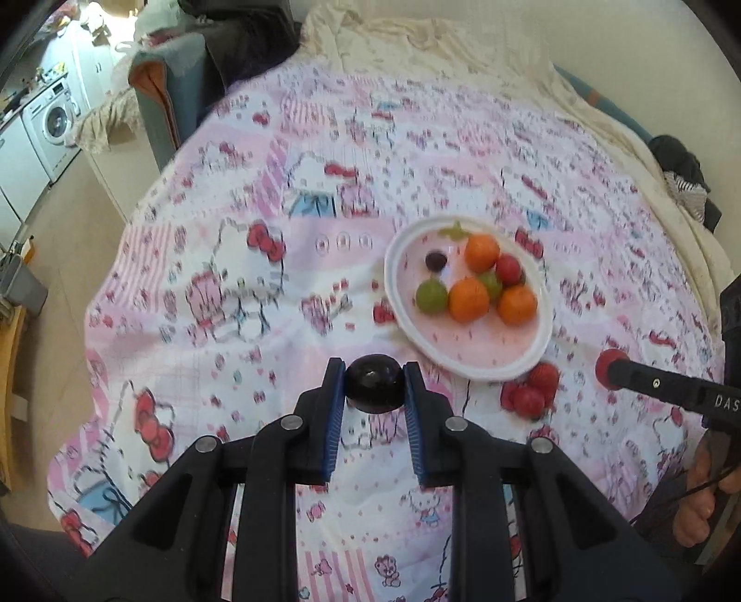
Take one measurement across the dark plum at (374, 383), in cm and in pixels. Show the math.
True size ~ 2.5 cm
Endpoints: (373, 354), (376, 414)
Size in pixels = sqrt((376 - 373)**2 + (414 - 354)**2) = 60 px
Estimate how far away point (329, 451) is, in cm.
7.2
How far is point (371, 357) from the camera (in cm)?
11.8
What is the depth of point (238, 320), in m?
0.236
